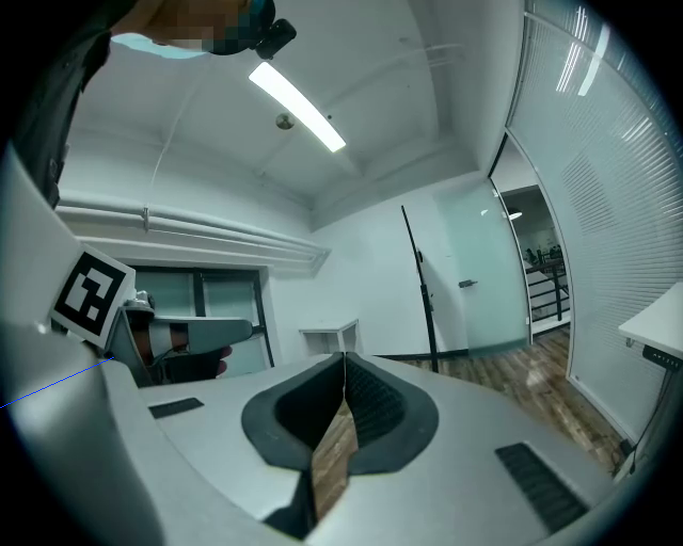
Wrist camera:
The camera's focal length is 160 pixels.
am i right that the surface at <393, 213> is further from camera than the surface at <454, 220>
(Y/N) Y.
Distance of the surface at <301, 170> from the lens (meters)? 2.56 m.
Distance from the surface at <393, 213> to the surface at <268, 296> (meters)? 2.38 m.
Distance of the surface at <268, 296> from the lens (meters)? 2.33 m.
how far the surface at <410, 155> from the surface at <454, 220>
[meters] 1.45 m.
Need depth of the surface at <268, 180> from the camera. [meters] 2.53 m.
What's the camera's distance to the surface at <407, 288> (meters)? 2.35 m.
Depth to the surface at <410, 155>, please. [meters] 2.39 m.
